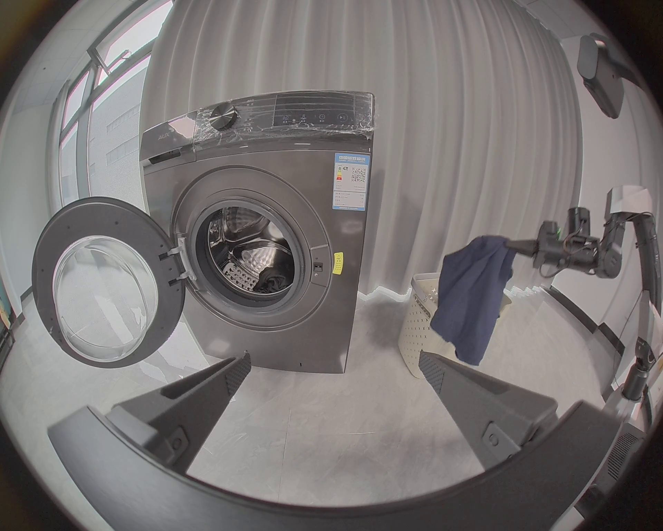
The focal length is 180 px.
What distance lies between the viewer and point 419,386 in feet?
1.855

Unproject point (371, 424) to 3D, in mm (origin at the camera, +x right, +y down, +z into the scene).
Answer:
(131, 517, 451)

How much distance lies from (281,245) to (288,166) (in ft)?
1.356

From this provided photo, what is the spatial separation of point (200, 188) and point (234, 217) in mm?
346

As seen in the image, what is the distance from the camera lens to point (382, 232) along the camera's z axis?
3.075 feet

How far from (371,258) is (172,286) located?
2.929ft

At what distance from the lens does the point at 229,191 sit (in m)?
0.345

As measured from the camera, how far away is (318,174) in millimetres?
322

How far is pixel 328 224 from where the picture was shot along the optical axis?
36.6cm

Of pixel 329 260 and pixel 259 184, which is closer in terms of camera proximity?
pixel 259 184

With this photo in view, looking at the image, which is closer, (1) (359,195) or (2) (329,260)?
(1) (359,195)

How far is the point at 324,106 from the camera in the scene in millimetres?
261

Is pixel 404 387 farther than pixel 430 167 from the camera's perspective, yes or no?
No

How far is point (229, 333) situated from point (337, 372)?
1.347ft

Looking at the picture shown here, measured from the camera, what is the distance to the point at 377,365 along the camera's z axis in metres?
0.667

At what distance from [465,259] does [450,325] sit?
0.585ft

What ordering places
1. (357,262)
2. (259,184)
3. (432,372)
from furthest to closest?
(357,262) → (259,184) → (432,372)

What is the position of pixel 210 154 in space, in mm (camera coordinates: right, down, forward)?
(-256, -235, 296)

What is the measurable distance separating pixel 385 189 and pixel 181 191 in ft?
2.671

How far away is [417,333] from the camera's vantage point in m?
0.582

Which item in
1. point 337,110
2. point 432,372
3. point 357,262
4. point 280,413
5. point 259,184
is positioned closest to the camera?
point 432,372

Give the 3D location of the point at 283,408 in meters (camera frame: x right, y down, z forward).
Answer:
(-0.161, 0.484, 0.492)

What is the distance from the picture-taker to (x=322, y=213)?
357mm
